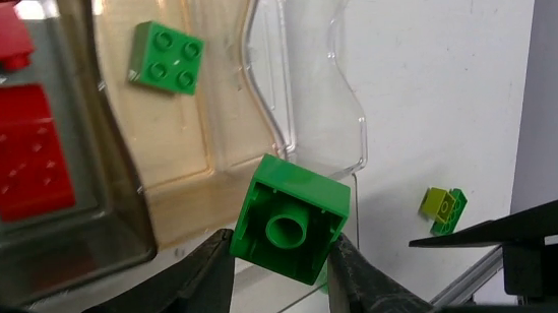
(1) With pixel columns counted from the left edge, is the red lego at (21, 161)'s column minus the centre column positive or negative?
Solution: negative
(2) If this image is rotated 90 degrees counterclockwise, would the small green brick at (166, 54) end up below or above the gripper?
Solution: below
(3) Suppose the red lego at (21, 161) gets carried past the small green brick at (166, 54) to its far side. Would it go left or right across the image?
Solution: right
